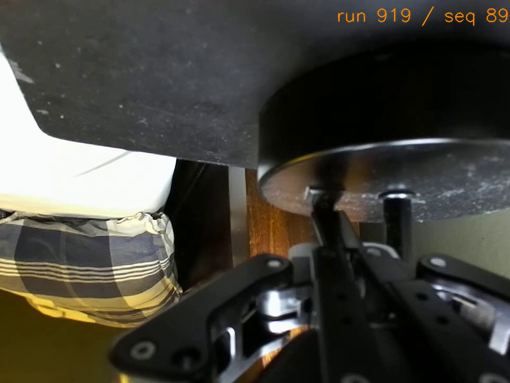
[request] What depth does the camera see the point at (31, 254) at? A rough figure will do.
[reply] Around 26in
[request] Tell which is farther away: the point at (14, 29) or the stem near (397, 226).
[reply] The stem near (397, 226)
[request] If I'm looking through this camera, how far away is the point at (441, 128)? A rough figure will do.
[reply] Around 4in
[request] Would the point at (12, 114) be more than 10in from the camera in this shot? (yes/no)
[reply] Yes
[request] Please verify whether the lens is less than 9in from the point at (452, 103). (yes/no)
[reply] Yes
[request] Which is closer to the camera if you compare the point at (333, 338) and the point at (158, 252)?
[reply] The point at (333, 338)
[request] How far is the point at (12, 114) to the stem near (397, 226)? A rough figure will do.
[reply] Around 16in
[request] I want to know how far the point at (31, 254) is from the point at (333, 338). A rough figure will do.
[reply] Around 27in
